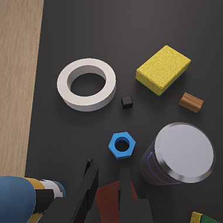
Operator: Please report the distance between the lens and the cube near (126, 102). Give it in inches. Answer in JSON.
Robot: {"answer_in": 11.2}
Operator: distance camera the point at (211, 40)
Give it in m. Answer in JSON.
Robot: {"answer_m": 0.372}
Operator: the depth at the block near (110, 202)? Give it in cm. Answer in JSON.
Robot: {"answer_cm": 19.3}
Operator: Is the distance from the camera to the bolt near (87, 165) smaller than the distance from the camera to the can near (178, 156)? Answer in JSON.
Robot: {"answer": false}
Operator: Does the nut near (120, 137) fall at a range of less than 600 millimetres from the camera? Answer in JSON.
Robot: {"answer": true}
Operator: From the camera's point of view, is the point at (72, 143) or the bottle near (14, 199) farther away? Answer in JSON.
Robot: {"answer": "point at (72, 143)"}
